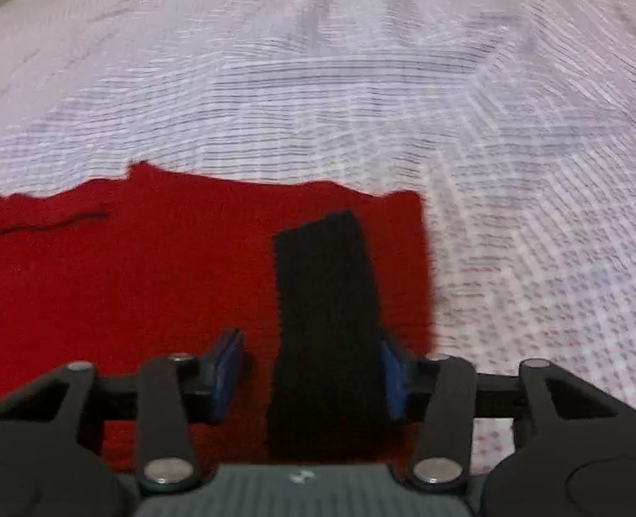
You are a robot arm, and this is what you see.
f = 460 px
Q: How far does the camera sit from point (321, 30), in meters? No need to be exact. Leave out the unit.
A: 0.39
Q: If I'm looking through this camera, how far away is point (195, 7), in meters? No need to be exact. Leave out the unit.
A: 0.54
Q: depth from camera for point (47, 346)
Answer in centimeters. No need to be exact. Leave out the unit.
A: 18
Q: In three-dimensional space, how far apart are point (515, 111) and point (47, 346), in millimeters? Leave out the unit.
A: 309
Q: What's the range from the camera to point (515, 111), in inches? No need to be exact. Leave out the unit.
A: 11
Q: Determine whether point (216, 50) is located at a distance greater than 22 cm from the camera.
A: Yes.
